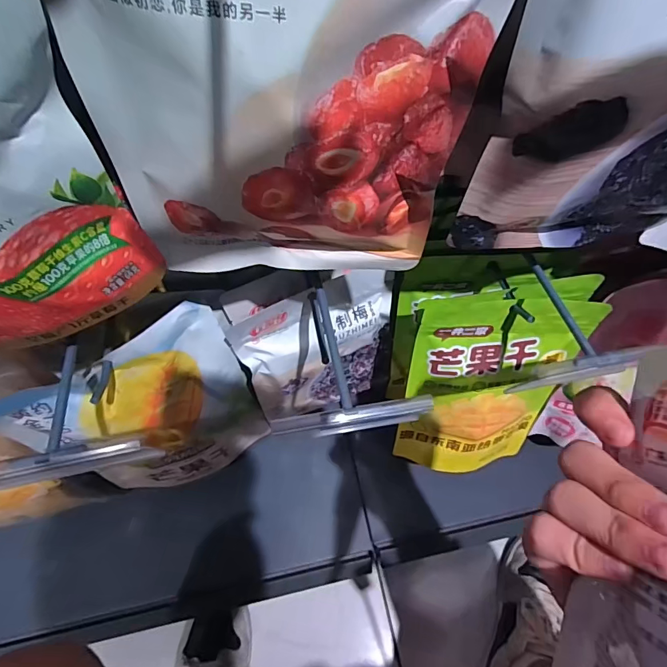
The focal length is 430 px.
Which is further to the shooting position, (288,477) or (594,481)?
(288,477)

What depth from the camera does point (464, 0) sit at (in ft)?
0.474

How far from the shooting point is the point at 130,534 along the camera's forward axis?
0.540 metres

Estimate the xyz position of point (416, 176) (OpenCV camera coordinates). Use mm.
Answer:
(39, -73, 201)

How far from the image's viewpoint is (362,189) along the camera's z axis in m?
0.203

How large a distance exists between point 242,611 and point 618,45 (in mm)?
724

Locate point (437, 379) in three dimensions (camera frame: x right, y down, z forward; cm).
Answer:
(9.9, 4.4, 40.9)

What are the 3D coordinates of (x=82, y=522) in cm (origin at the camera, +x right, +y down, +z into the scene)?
(-30.2, 22.7, 51.9)

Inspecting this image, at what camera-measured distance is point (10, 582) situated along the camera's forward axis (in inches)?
23.34

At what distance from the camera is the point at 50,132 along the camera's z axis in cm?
16.8

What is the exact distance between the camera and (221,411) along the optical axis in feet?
1.462

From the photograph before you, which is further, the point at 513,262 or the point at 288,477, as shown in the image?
the point at 288,477

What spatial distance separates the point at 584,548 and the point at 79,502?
0.523 metres

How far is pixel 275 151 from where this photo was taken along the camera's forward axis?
7.10 inches

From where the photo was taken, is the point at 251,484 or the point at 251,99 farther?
the point at 251,484

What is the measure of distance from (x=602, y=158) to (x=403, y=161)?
0.317 ft

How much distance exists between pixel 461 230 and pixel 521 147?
0.062 meters

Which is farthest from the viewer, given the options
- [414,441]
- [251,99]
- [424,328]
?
[414,441]

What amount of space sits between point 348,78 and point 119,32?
82 mm

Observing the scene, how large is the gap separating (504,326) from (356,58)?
0.277 metres

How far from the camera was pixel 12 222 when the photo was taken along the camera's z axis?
0.173 meters

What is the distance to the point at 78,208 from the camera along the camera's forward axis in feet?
0.634

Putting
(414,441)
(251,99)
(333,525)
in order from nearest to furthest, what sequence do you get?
(251,99) < (414,441) < (333,525)
